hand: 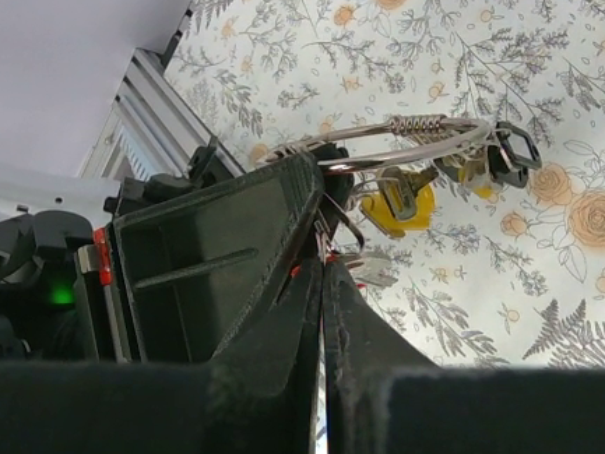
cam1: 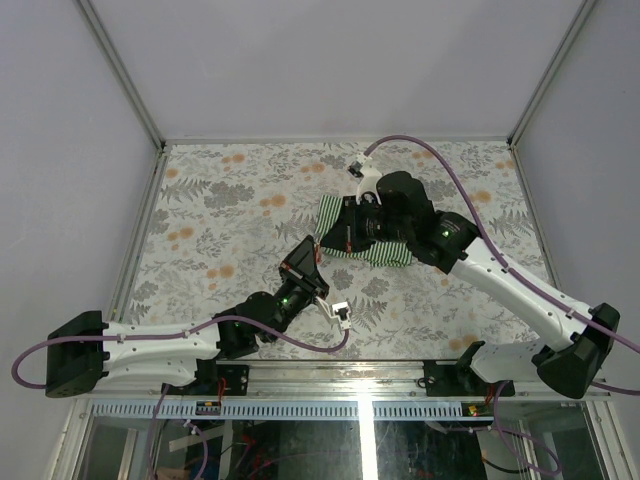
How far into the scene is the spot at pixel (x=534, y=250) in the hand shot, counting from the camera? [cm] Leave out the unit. 38.3
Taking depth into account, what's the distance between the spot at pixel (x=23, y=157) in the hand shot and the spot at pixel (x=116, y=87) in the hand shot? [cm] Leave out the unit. 15.7
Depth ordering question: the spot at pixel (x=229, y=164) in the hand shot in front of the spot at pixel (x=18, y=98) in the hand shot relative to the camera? Yep
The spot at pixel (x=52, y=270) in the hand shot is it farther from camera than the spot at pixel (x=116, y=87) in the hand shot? Nope
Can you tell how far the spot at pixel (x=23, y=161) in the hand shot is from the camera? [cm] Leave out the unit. 75.4
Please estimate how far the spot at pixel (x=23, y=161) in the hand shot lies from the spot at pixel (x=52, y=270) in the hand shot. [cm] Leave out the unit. 54.3
